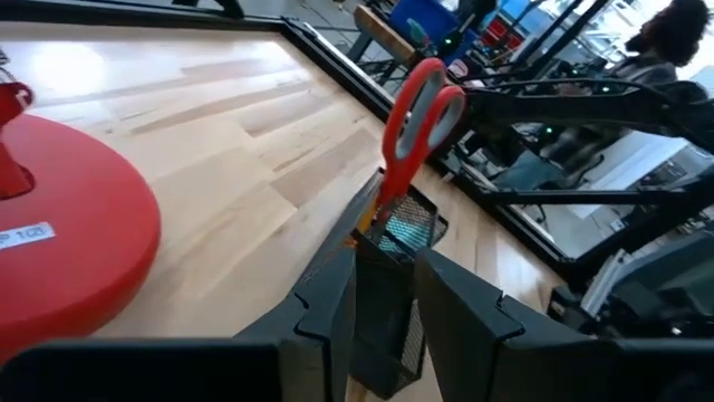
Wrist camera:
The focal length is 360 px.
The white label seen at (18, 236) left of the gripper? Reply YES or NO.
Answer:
YES
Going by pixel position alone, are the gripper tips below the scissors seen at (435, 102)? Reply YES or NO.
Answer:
YES
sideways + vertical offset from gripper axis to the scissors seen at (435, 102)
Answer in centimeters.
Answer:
right 4.0; up 3.7
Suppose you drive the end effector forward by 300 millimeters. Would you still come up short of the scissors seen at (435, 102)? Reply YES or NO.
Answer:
NO
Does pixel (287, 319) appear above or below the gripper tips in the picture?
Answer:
below
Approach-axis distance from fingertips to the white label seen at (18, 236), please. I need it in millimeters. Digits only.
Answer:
57
